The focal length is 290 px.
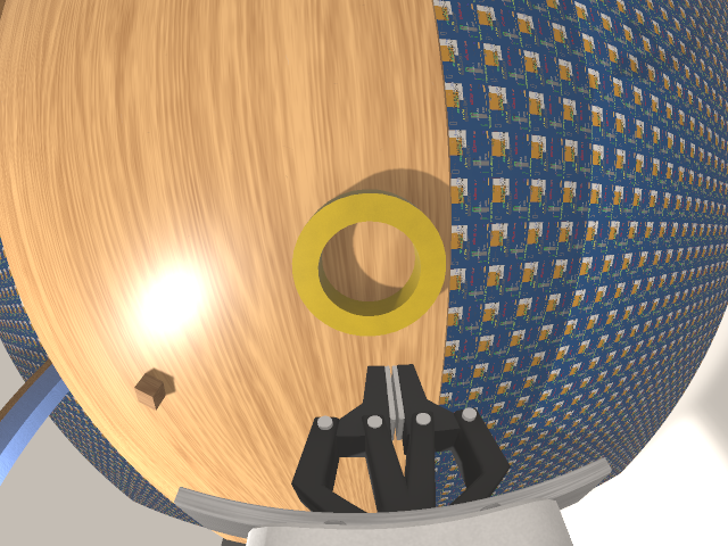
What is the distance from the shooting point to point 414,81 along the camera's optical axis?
176 millimetres

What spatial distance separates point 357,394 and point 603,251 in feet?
4.645

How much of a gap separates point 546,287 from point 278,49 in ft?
4.354

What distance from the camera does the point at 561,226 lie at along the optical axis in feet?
3.294

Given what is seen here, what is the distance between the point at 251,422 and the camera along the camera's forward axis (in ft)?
1.041

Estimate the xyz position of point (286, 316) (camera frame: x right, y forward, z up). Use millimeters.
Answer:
(-71, 252, -40)

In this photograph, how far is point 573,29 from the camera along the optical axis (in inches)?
25.47

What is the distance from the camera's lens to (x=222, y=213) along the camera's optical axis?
0.213 metres

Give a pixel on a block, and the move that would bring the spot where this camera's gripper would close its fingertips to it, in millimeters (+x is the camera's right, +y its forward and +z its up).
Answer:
(150,391), offset (-281, 161, -109)

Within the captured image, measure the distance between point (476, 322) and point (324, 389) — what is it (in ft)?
3.410

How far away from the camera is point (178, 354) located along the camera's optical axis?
27.3 cm

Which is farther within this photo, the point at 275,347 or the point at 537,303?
the point at 537,303

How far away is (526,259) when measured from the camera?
1.062 metres

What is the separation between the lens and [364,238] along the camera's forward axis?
8.82 inches

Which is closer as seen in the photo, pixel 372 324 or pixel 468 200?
pixel 372 324

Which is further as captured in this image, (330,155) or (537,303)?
(537,303)

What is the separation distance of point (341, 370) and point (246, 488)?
406mm

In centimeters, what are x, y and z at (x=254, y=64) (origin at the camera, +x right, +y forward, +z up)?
(-8.4, 16.6, 15.9)
